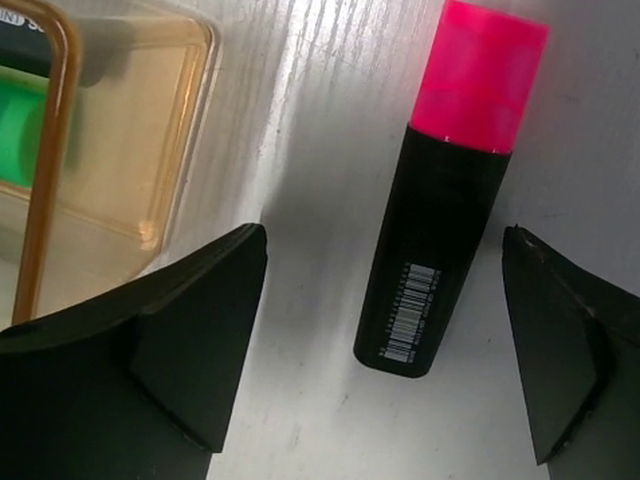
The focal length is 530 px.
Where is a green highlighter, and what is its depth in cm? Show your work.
Pixel: (12, 106)
Opposite edges: (1, 180), (14, 83)
Span in pixels = √((14 − 1)² + (180 − 83)²) = 98 px
Physical span ≈ 2.6 cm
Depth = focal length × physical span ÷ span in pixels = 530 × 2.6 ÷ 98 = 14.1 cm
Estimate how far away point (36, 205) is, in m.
0.08
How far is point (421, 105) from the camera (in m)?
0.13
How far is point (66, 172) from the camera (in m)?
0.15
